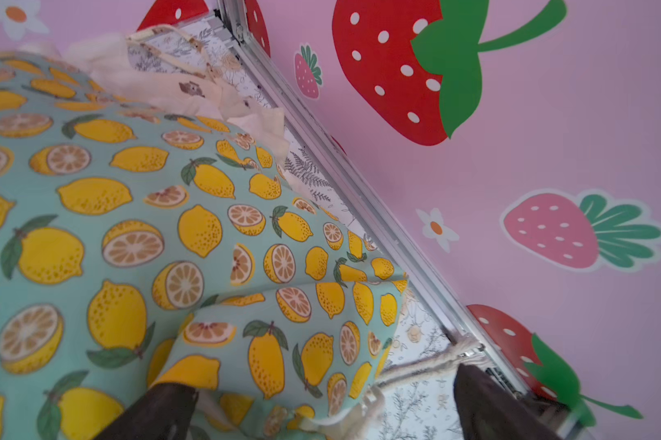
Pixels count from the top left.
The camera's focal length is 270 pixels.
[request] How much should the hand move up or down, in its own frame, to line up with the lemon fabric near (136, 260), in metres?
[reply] 0.026 up
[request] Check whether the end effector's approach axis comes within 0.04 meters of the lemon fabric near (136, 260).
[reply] no
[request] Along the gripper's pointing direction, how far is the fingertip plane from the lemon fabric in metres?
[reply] 0.036
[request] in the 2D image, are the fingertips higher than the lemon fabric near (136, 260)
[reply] no
